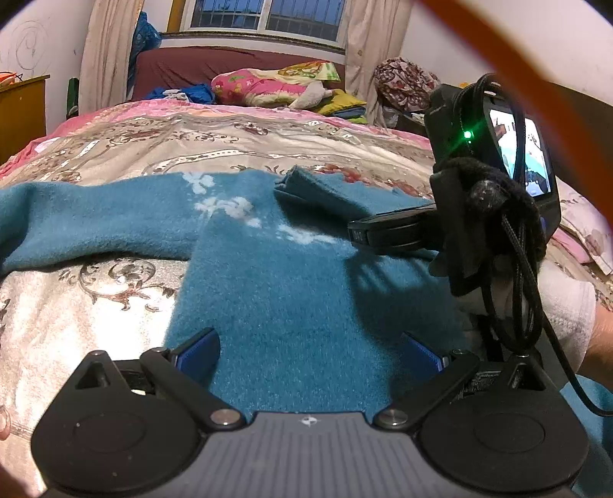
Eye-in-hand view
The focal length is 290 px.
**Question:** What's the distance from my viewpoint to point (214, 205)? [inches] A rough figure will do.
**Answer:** 10 inches

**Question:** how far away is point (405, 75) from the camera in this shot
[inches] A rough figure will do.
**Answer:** 61 inches

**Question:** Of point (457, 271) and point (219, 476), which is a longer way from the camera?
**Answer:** point (457, 271)

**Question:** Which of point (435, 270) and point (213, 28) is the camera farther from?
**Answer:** point (213, 28)

